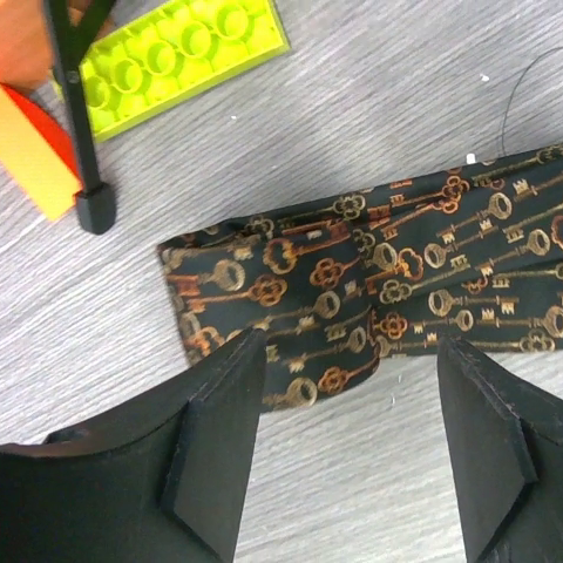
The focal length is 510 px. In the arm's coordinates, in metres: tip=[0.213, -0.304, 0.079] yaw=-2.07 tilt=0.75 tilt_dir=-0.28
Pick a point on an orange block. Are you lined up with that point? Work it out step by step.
Orange block: pixel (20, 134)
Spot straight below the gripper: (361, 326)
Gap right in the image ≈ -0.147 m
Gap up in the image ≈ 0.070 m
Image right, in the arm's axes = (cos(yaw), sin(yaw)) = (cos(-2.07), sin(-2.07)) = (-0.479, -0.878)
Image up, in the arm's axes = (-sin(yaw), cos(yaw)) = (0.878, -0.479)
Move = gap right × image right + gap up × image up = -0.147 × (-0.479, -0.878) + 0.070 × (0.878, -0.479) = (0.132, 0.096) m
Target = tip + move = (0.213, -0.304) + (0.132, 0.096) = (0.345, -0.208) m
Distance to move = √(0.132² + 0.096²) = 0.163 m
Lined up (within 0.02 m)? 0.163 ≥ 0.02, so no
